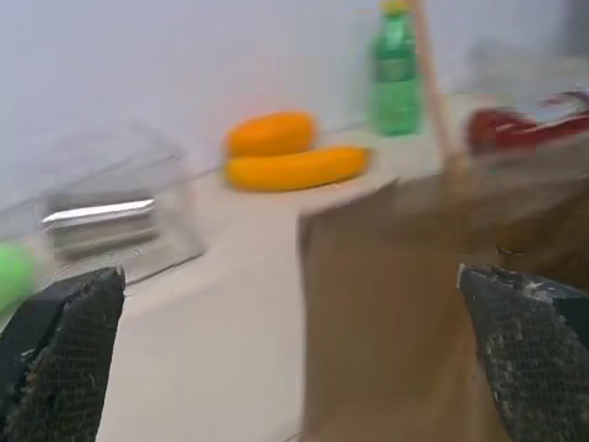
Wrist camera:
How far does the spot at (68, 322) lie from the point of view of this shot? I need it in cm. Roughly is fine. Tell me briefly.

Seen from the camera, the spot at (68, 322) lies at a depth of 7 centimeters.

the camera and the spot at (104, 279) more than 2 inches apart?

yes

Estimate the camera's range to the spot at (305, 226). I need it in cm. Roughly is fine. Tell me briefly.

In camera coordinates, the spot at (305, 226) has a depth of 17 centimeters.

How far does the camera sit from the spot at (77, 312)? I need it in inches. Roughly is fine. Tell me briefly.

The depth of the spot at (77, 312) is 3 inches.

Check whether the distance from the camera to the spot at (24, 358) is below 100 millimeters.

yes

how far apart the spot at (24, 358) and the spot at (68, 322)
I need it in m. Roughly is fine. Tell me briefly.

Straight-line distance, the spot at (24, 358) to the spot at (68, 322): 0.01 meters.

